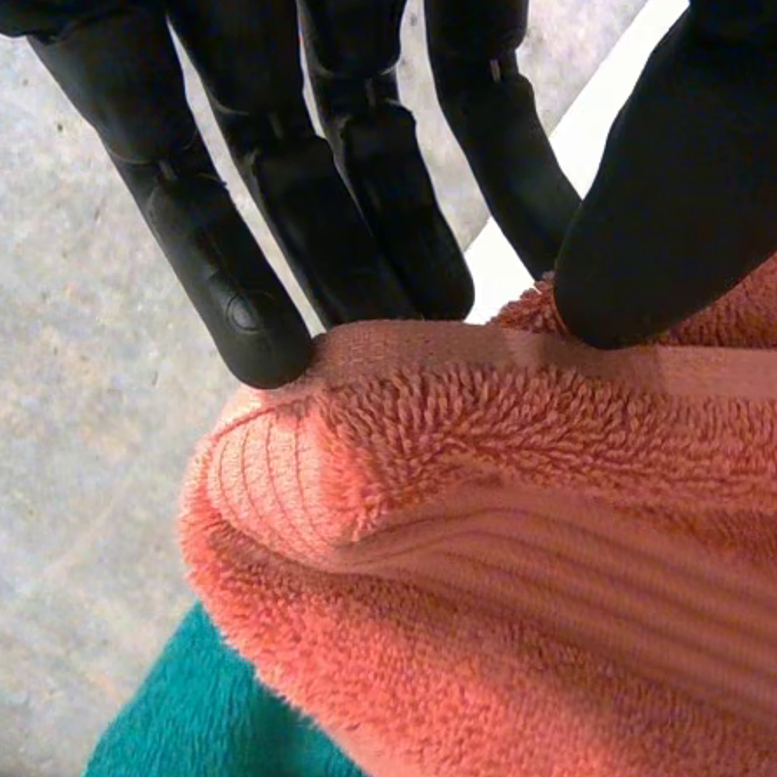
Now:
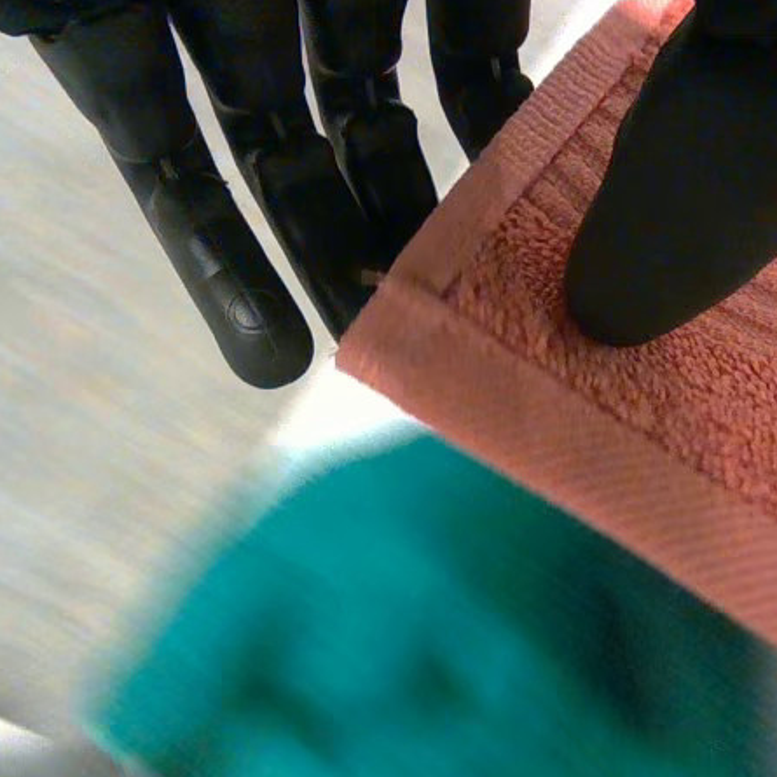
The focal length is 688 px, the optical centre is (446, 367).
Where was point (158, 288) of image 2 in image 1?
[168, 321]
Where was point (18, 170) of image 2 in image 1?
[25, 204]
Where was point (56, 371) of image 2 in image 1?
[65, 409]
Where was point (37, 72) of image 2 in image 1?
[44, 105]
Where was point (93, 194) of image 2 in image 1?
[101, 226]
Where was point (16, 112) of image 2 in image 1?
[23, 146]
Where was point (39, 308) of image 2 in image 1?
[47, 344]
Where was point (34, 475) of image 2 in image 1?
[42, 519]
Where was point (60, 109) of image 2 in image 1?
[67, 141]
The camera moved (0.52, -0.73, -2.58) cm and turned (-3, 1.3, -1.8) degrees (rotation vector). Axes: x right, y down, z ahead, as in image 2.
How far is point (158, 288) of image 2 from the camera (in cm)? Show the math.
Match in image 1: (168, 321)
Lens distortion: small
With the camera's turn undone = (168, 321) rotated by (3, -1.3, 1.8) degrees = (150, 275)
Disparity in y = 275 - 288 = -13 px
Pixels from centre = 275 - 367 = -92 px
Depth = (focal length * move down - pixels from centre * move ahead) / disparity = (688 * (-0.73) - (-92) * (-2.58)) / (-13) = (-502.24 - 237.36) / (-13) = -739.6 / (-13) = 56.9 cm
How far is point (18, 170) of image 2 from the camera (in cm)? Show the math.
Match in image 1: (25, 204)
Lens distortion: small
With the camera's turn undone = (25, 204) rotated by (3, -1.3, 1.8) degrees = (3, 149)
Disparity in y = 149 - 170 = -21 px
Pixels from centre = 149 - 367 = -218 px
Depth = (focal length * move down - pixels from centre * move ahead) / disparity = (688 * (-0.73) - (-218) * (-2.58)) / (-21) = (-502.24 - 562.44) / (-21) = -1064.68 / (-21) = 50.7 cm
